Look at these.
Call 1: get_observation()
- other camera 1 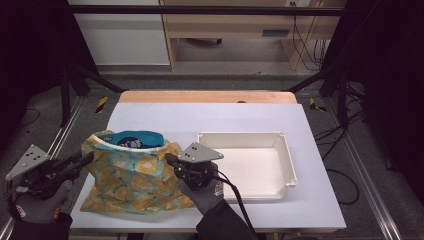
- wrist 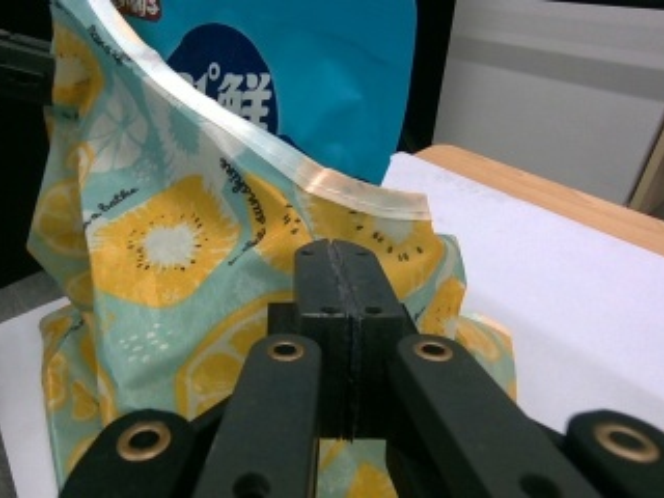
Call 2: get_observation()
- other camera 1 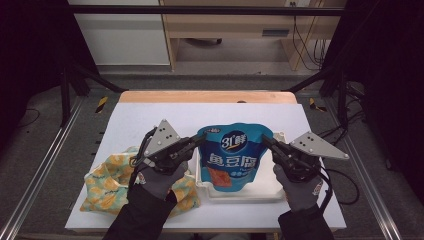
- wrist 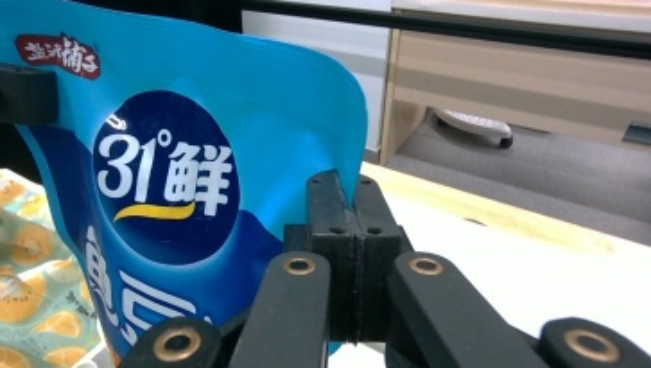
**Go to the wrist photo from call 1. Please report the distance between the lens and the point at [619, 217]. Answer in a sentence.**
The camera sees the point at [619, 217] at a depth of 49.3 centimetres.

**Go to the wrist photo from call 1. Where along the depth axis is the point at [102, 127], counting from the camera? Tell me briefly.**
The point at [102, 127] sits 16.7 centimetres from the camera.

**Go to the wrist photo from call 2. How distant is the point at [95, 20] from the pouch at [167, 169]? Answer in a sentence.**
Between the pouch at [167, 169] and the point at [95, 20], the distance is 6.3 centimetres.

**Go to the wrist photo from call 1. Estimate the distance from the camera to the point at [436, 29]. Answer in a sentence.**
The z-distance from the camera to the point at [436, 29] is 133.8 centimetres.

